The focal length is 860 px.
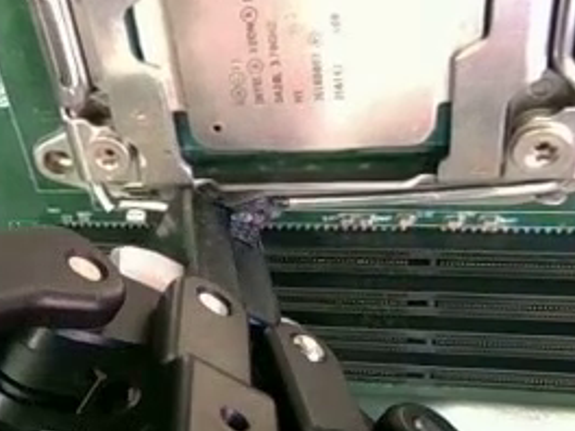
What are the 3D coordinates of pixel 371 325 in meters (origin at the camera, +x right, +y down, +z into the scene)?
(0.016, 0.022, 0.173)

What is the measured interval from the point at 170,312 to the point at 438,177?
2.08 inches

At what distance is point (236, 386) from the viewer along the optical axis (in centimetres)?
10.0

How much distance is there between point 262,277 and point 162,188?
0.026m

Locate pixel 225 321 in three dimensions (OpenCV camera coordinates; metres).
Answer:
(-0.008, 0.014, 0.116)

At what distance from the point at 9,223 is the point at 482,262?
0.298 ft

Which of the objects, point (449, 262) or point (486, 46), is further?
point (449, 262)

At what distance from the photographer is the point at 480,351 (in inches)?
6.84

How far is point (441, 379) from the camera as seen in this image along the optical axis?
0.593ft

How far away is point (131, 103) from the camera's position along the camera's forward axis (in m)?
0.139

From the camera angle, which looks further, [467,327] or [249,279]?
[467,327]

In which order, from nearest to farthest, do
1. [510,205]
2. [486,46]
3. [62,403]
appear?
[62,403] → [486,46] → [510,205]

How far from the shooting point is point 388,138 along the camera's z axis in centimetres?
13.8

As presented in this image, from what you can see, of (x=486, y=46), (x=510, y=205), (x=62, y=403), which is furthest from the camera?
(x=510, y=205)

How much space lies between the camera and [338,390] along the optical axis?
121 mm

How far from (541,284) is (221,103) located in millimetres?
66

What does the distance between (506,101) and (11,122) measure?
0.274 feet

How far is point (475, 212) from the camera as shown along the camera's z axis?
0.508ft

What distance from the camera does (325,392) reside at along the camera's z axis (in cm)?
11.7

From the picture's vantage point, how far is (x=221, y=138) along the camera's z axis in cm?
14.1

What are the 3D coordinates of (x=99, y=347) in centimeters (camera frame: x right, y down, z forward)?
(-2.4, 1.7, 10.8)

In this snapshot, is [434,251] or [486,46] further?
[434,251]

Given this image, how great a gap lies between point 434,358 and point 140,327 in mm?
80
